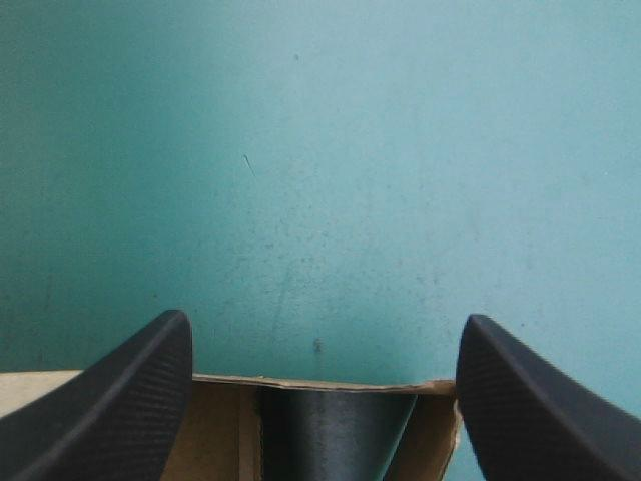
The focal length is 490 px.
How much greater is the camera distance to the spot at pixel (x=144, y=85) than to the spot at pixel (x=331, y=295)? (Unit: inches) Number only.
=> 2.1
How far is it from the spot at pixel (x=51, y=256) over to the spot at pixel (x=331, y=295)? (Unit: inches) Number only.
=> 8.2
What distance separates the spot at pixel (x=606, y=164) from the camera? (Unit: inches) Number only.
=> 13.3
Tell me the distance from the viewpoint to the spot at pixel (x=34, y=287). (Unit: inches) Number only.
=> 14.2
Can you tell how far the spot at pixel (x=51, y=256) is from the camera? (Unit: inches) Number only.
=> 14.4
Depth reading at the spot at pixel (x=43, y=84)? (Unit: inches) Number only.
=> 15.7
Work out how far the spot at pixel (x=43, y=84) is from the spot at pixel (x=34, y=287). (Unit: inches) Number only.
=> 6.4
